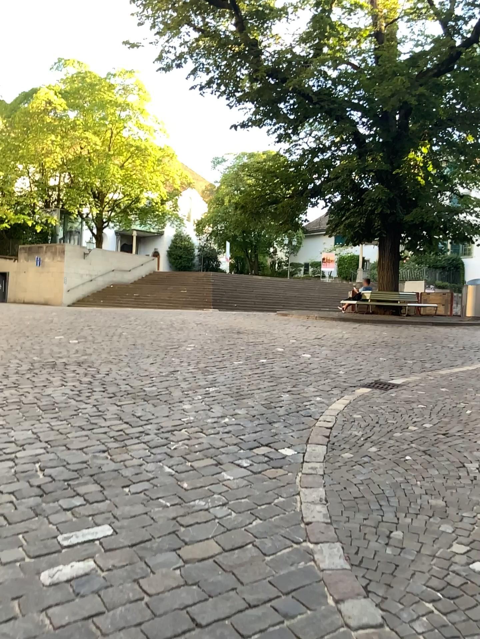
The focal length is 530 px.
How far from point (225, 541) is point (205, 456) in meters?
1.20

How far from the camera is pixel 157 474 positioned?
3494mm

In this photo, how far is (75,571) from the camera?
7.68 feet

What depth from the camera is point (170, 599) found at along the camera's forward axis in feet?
7.26

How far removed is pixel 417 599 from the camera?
2.29 metres

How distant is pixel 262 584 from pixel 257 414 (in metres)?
2.61

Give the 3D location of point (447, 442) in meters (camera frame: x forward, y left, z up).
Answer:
(4.17, -1.64, -1.02)

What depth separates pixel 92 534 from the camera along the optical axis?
2662mm

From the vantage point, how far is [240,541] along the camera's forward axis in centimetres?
271

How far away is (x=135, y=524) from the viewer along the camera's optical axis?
2805 mm

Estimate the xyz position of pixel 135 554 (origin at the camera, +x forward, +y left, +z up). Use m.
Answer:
(2.52, 0.49, -1.15)

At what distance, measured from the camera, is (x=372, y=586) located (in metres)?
2.40

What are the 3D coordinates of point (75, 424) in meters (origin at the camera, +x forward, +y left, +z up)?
(4.40, 1.36, -0.93)

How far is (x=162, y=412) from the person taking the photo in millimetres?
4906
